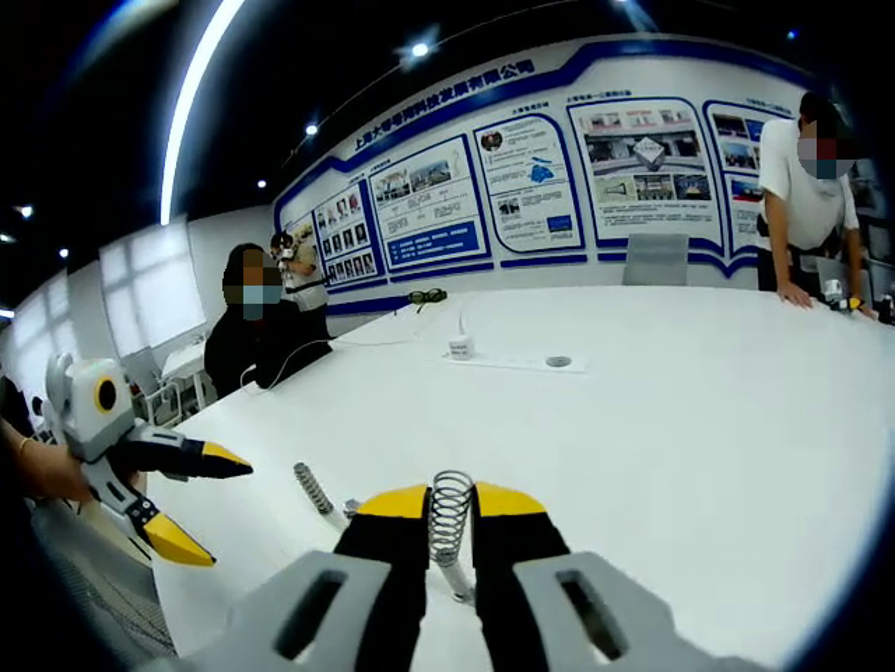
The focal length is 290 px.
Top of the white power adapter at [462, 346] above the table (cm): 3.8
